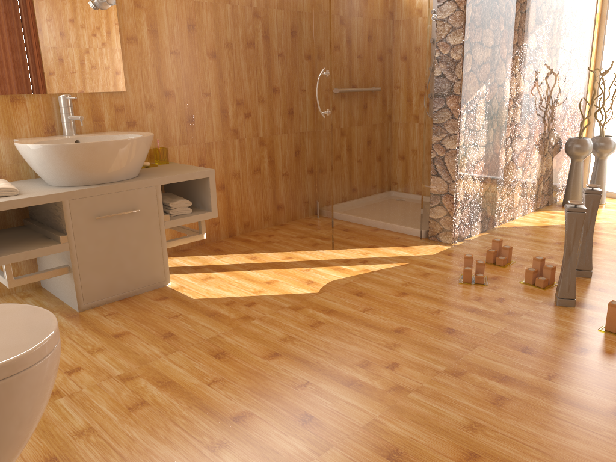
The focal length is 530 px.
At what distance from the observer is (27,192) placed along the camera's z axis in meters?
2.36

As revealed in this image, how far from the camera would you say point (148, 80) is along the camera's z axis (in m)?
3.05

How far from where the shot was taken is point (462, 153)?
319 centimetres

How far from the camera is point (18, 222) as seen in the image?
2.70 m

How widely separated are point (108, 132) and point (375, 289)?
1652mm

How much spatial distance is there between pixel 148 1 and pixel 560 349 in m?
2.70

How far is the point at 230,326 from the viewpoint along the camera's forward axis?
2308 mm

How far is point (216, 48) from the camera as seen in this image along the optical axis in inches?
131

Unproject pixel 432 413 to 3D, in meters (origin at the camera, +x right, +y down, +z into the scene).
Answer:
(0.39, 0.57, 1.67)

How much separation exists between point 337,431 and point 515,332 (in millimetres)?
986

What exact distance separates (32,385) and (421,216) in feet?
8.98

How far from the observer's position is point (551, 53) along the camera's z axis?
381 cm

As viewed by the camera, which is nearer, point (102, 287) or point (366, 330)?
point (366, 330)

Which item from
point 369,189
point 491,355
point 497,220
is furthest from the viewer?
point 369,189

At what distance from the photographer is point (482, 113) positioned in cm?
328

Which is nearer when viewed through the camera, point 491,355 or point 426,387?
point 426,387

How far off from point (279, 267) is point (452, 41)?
1.63 metres

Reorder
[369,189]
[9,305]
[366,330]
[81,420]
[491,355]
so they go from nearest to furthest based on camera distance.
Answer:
[9,305] → [81,420] → [491,355] → [366,330] → [369,189]

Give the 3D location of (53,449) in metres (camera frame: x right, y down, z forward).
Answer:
(-0.74, 0.63, 1.55)

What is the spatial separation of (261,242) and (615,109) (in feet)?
10.5

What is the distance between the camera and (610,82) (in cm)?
442

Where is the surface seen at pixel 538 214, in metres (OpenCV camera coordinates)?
(1.76, -0.13, 4.06)
